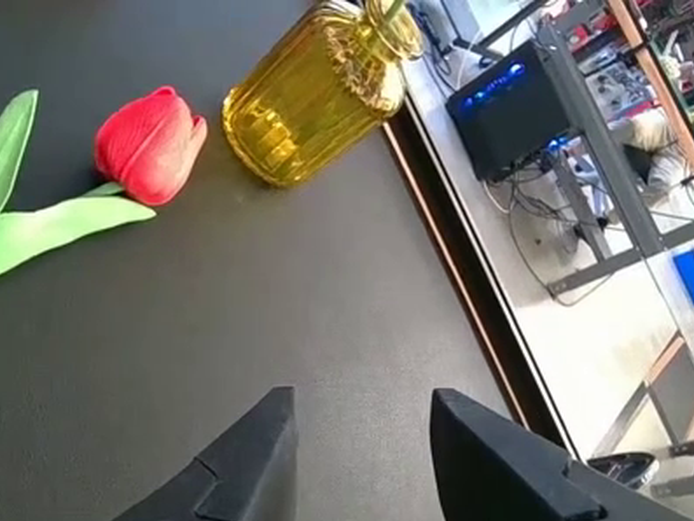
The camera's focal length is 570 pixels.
In photo terms, if a rope tied to the red tulip near (x=149, y=137) is pulled leftwards, does the red tulip near (x=149, y=137) move away from the centre or toward the centre? away from the centre
To line the vase near (x=320, y=93) up vertically with the red tulip near (x=149, y=137) in the picture, must the vase near (x=320, y=93) slide to the right? no
